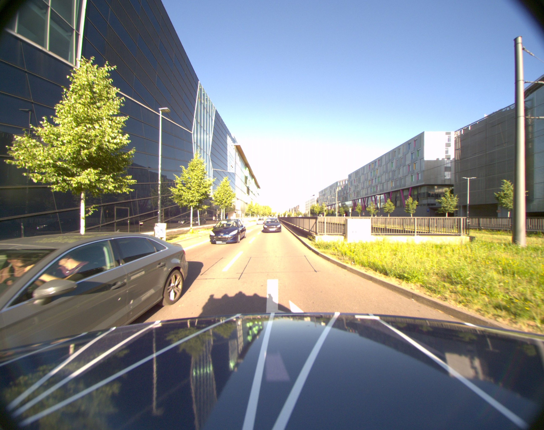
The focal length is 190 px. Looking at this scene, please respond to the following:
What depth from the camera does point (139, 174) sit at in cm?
1659

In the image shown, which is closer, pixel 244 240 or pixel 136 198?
pixel 244 240

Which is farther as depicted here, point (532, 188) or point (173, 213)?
point (532, 188)

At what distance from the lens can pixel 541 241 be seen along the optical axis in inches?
417

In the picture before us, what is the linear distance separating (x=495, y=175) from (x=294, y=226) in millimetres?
47890

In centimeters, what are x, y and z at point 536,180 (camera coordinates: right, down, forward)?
(4574, -636, 3315)

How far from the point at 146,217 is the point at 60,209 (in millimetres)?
6910

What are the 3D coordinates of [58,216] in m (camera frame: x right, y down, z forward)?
(-11.67, -0.01, 10.38)

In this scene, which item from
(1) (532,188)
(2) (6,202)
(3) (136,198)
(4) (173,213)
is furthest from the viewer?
(1) (532,188)

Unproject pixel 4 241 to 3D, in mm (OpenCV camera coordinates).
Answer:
(-11758, 1090, 8367)

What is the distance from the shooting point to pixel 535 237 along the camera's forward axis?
13.1m

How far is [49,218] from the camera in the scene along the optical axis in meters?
10.1

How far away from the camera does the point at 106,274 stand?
233cm

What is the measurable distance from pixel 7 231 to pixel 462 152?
233ft

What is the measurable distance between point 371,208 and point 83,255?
75990 millimetres

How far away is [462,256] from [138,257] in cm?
941

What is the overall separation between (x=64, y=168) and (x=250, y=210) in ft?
175

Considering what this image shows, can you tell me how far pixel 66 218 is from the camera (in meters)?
10.8

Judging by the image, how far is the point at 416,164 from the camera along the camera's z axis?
205 feet

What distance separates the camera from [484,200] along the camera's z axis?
41.4 metres

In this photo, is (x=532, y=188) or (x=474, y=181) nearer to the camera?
(x=532, y=188)

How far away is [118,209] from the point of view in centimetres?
1446

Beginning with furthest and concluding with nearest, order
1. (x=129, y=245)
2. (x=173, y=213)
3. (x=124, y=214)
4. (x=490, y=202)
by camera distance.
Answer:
1. (x=490, y=202)
2. (x=173, y=213)
3. (x=124, y=214)
4. (x=129, y=245)
